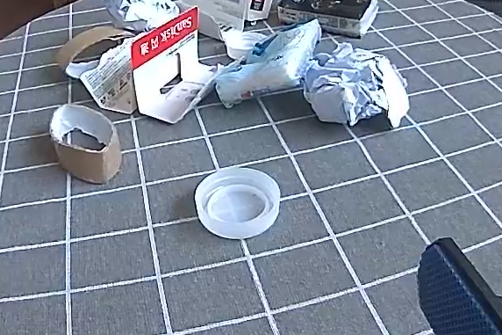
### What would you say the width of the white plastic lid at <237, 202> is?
around 0.040 m

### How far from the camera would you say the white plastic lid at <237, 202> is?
around 0.259 m

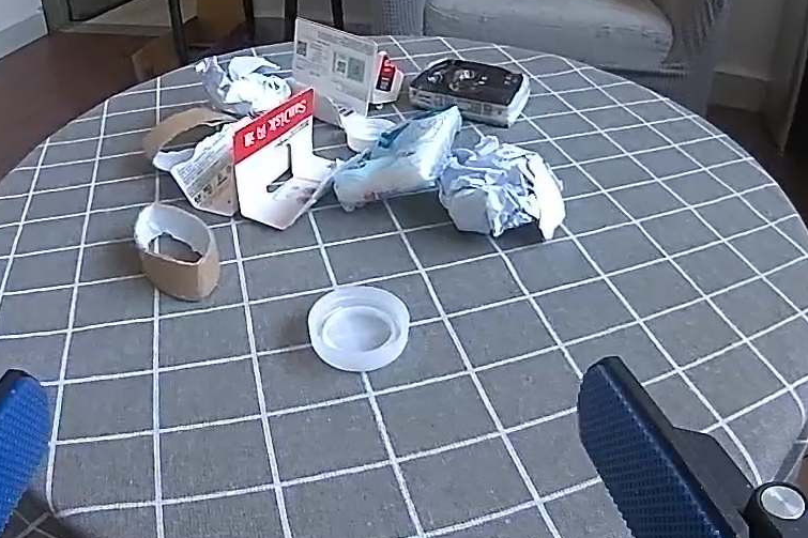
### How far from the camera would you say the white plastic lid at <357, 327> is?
around 0.266 m

